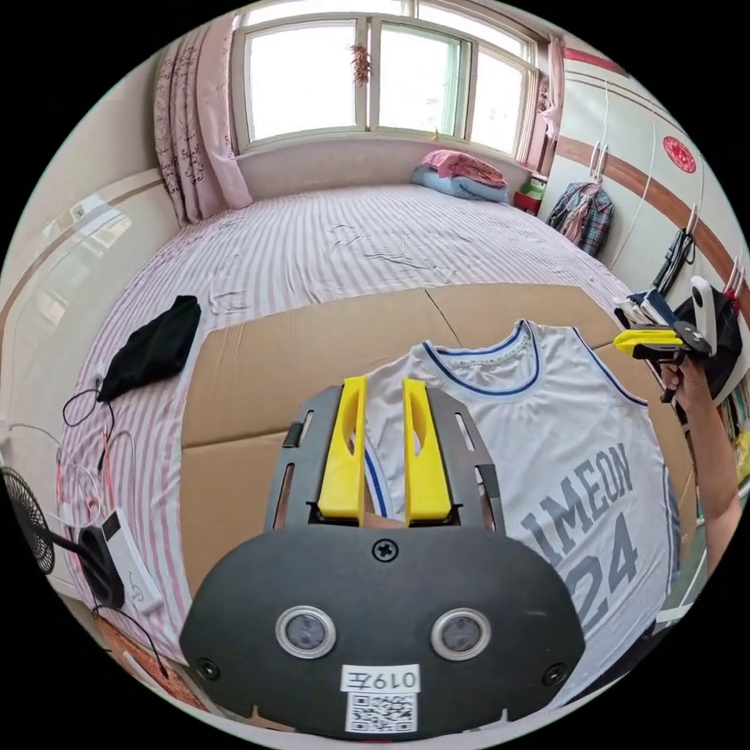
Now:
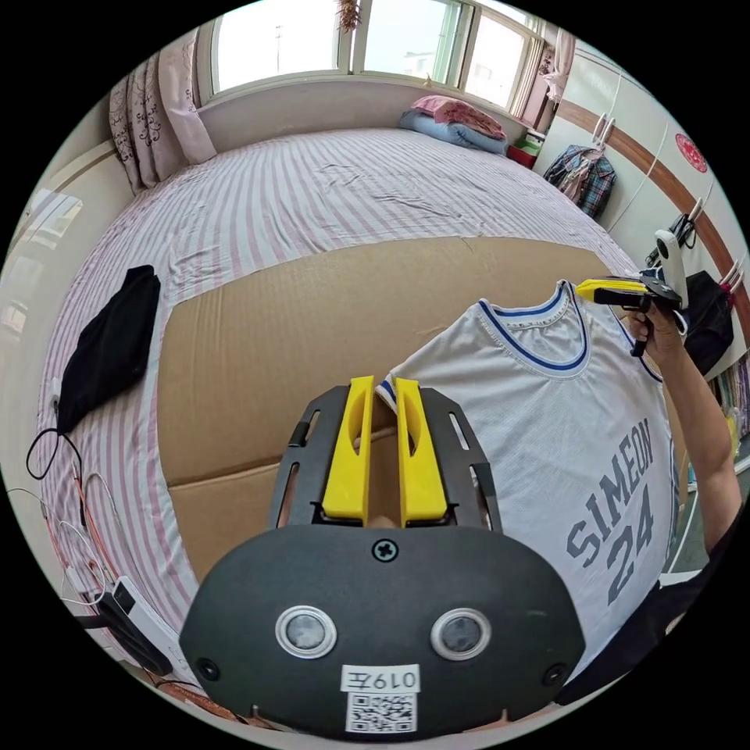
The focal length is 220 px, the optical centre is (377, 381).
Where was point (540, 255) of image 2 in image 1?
[502, 296]
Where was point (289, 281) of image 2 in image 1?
[288, 323]
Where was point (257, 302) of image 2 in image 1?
[266, 335]
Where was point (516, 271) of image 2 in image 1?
[468, 312]
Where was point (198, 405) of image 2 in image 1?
[218, 396]
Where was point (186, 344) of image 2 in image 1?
[215, 357]
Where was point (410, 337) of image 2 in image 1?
[359, 363]
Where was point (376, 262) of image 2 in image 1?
[349, 311]
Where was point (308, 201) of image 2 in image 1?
[315, 259]
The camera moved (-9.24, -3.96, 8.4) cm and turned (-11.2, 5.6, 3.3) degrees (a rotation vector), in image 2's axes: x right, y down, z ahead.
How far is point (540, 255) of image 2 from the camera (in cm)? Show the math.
Same point in image 1: (502, 296)
Lens distortion: too large to triangulate
Depth ≈ 31.3 cm
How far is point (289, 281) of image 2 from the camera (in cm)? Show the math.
Same point in image 1: (288, 323)
Lens distortion: too large to triangulate
Depth ≈ 23.5 cm
